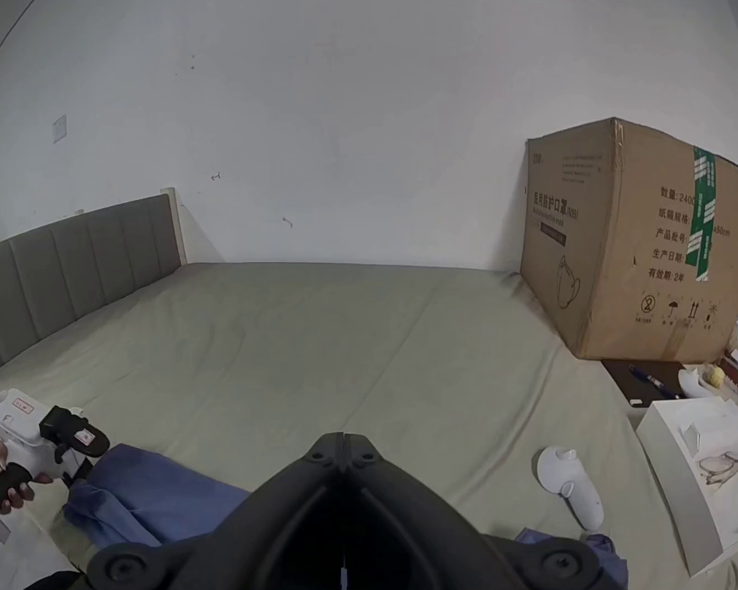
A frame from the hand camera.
Which of these two is further from the camera: pixel (316, 435), pixel (486, 145)?

pixel (486, 145)

Say which is nearer to the lens: pixel (396, 156) or pixel (569, 406).

pixel (569, 406)

What is the direct line distance between pixel (396, 156) and pixel (387, 127)? (in centimeters) Leave out the unit.

11.0

Guess how far pixel (485, 75) is from the lens. (in centimeters) Leave out the unit.

90.2

Please give distance of pixel (486, 145) from pixel (569, 406). (in centimeters) Leave out the unit.

90.6

How much distance separates the camera from pixel (387, 127)? (in centimeters) Leave out the unit.

104.3

